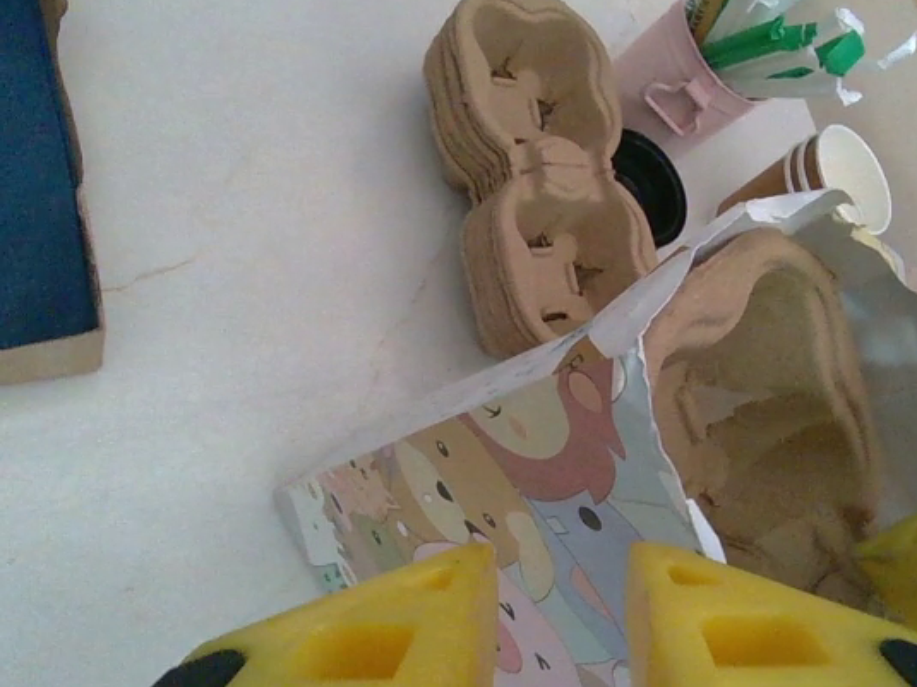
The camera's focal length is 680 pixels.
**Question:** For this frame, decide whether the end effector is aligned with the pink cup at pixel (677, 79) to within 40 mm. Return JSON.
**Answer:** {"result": false}

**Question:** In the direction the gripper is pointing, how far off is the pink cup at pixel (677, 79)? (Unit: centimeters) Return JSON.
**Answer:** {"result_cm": 39.9}

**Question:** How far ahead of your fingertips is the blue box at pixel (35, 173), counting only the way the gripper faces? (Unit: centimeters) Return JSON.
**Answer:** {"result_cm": 21.1}

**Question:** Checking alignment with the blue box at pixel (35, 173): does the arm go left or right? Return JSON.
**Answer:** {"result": "left"}

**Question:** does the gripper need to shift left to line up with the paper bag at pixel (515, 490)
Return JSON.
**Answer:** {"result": true}

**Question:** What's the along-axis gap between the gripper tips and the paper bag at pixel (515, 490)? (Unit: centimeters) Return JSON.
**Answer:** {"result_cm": 6.2}

